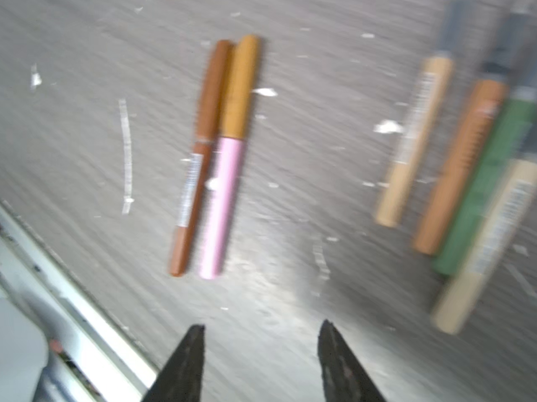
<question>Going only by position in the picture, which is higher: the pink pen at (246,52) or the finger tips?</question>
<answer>the pink pen at (246,52)</answer>
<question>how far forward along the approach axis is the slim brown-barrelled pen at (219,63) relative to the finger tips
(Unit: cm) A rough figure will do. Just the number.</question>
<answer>12</answer>
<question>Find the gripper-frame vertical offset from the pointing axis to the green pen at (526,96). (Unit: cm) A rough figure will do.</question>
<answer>6 up</answer>
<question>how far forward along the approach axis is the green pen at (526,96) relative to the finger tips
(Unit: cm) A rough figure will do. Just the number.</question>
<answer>6</answer>
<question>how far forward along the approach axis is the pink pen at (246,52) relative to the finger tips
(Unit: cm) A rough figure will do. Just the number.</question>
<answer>12</answer>
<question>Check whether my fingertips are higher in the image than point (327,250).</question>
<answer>no</answer>
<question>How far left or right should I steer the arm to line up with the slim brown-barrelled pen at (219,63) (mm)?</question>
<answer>26 left</answer>
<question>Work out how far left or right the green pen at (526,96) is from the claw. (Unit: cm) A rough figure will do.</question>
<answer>12 right</answer>
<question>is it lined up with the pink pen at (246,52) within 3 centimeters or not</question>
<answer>no</answer>
